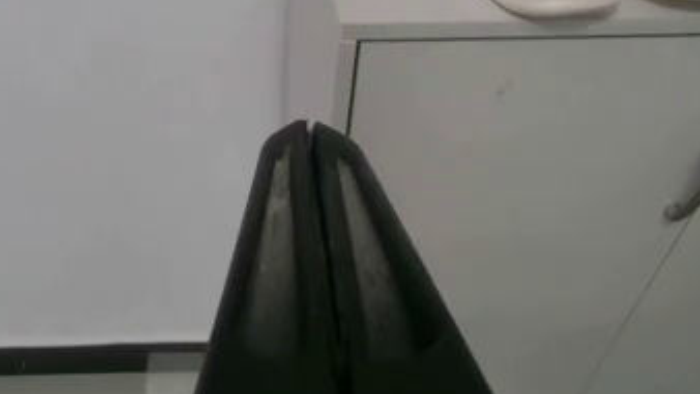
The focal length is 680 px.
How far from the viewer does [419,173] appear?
14.64 inches

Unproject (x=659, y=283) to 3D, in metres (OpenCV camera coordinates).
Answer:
(0.201, 0.056, 0.483)

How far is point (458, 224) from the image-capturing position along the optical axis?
0.406 meters

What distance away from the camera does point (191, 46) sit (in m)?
0.565

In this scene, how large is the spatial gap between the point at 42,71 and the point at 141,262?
259 mm

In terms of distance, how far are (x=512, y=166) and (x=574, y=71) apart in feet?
0.202

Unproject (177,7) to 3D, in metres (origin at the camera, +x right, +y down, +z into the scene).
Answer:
(-0.144, -0.156, 0.541)

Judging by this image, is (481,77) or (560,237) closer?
(481,77)

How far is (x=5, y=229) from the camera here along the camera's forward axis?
0.669m

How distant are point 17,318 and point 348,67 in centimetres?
63.6

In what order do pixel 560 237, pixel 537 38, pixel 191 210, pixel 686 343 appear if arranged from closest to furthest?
pixel 537 38
pixel 560 237
pixel 686 343
pixel 191 210

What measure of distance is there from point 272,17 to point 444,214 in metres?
0.256

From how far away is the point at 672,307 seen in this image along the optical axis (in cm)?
50.5

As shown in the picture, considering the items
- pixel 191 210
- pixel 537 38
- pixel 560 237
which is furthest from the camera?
pixel 191 210

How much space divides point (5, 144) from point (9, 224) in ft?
0.354

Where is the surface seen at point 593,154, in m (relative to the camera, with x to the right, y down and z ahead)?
(0.128, -0.023, 0.387)

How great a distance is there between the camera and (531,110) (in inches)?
14.03

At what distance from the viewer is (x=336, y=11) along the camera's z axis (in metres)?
0.311

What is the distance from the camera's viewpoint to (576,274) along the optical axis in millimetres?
460

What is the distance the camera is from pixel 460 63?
1.072 ft

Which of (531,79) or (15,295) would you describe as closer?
(531,79)

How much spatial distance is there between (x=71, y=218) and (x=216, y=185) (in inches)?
6.23

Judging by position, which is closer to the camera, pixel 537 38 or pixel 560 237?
pixel 537 38
